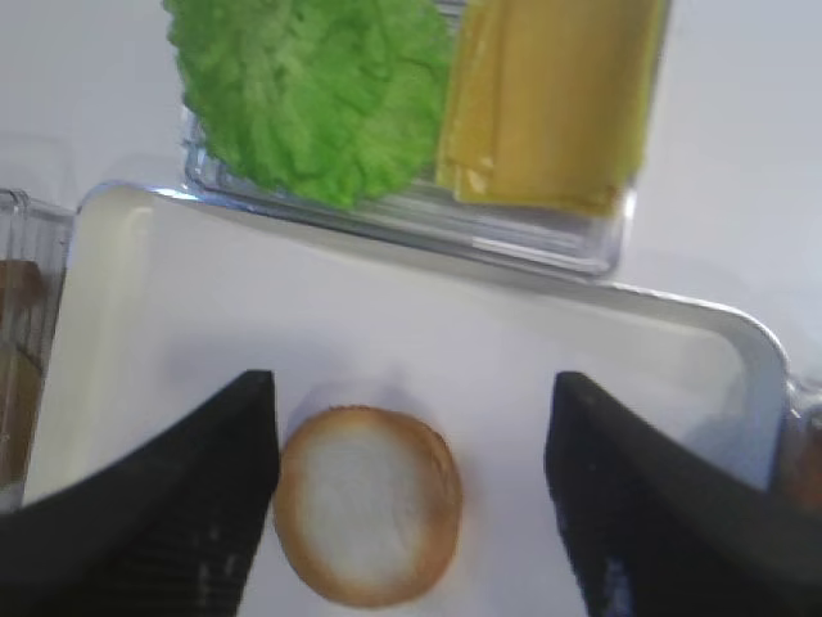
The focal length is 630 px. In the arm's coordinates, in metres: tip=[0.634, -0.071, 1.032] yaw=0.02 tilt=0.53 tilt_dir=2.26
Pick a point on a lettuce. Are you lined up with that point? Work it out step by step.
Lettuce: at (315, 97)
Where the gripper would land: (545, 354)
Gap right in the image: about -0.099 m
Gap up in the image: about 0.119 m
Image right, in the arm's axes = (cos(yaw), sin(yaw)) = (cos(0.02), sin(0.02)) = (1.000, 0.020)
Image up, in the arm's axes = (-sin(yaw), cos(yaw)) = (-0.020, 1.000)
Move = gap right * image right + gap up * image up = -0.099 * (1.000, 0.020) + 0.119 * (-0.020, 1.000) = (-0.101, 0.117) m
New position = tip + move = (0.634, -0.071) + (-0.101, 0.117) = (0.533, 0.046) m
Length of the move = sqrt((-0.101)^2 + 0.117^2) = 0.155 m
Lined up (within 0.02 m)? 0.155 >= 0.02, so no
